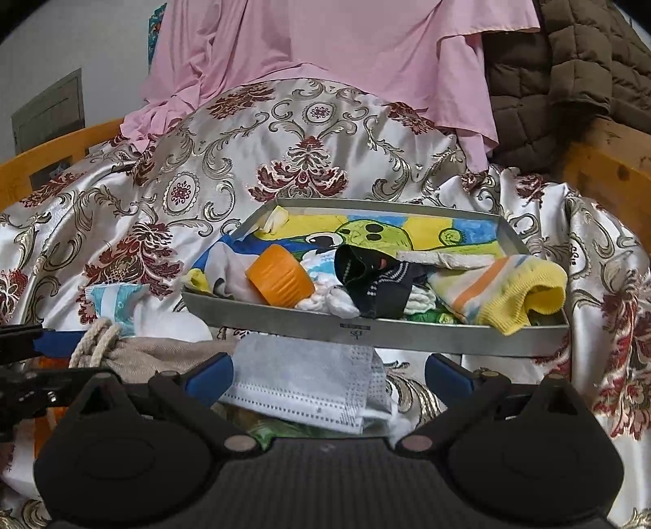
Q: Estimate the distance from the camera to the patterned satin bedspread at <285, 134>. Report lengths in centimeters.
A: 49.1 cm
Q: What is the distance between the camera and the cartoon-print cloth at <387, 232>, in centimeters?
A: 41.1 cm
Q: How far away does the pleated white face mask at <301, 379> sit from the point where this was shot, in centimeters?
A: 15.0 cm
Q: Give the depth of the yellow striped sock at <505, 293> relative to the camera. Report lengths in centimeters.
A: 20.7 cm
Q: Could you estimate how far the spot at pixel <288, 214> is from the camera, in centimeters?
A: 45.6 cm
